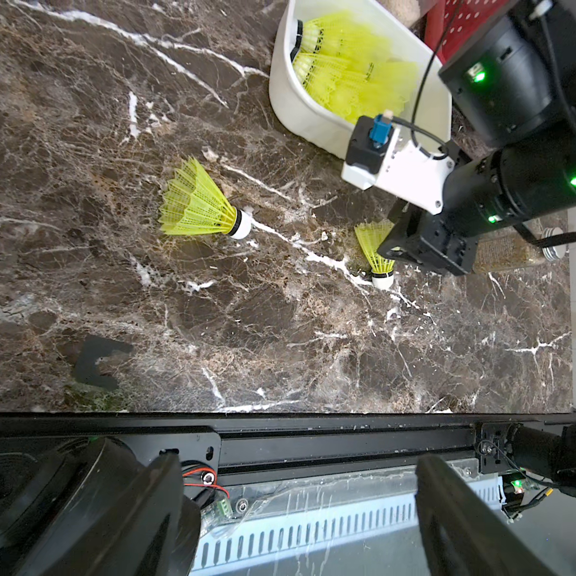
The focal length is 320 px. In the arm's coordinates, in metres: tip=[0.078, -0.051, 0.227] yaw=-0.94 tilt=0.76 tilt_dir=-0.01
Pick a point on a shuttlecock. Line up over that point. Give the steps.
Shuttlecock: pixel (197, 210)
Spot straight below the gripper: (172, 374)
Gap right in the picture: about 0.006 m
Gap up in the picture: about 0.127 m
Picture right, in the arm's axes = (cos(yaw), sin(yaw)) = (cos(-0.94), sin(-0.94)) = (0.590, -0.808)
Picture up, in the arm's axes = (-sin(yaw), cos(yaw)) = (0.808, 0.590)
Move = gap right * picture right + gap up * picture up = 0.006 * (0.590, -0.808) + 0.127 * (0.808, 0.590) = (0.106, 0.070) m
New position = tip + move = (0.078, -0.051) + (0.106, 0.070) = (0.184, 0.019) m
Length of the move = sqrt(0.106^2 + 0.070^2) = 0.127 m
Already lined up (within 0.02 m)? 0.127 >= 0.02, so no
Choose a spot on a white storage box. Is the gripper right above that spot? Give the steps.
White storage box: pixel (303, 114)
Spot straight below the gripper: (172, 374)
Gap right in the picture: about 0.110 m
Gap up in the picture: about 0.242 m
Picture right, in the arm's axes = (cos(yaw), sin(yaw)) = (cos(-0.94), sin(-0.94)) = (0.590, -0.808)
Picture up, in the arm's axes = (-sin(yaw), cos(yaw)) = (0.808, 0.590)
Move = gap right * picture right + gap up * picture up = 0.110 * (0.590, -0.808) + 0.242 * (0.808, 0.590) = (0.260, 0.054) m
New position = tip + move = (0.078, -0.051) + (0.260, 0.054) = (0.338, 0.003) m
Length of the move = sqrt(0.260^2 + 0.054^2) = 0.266 m
Lined up (within 0.02 m)? 0.266 >= 0.02, so no
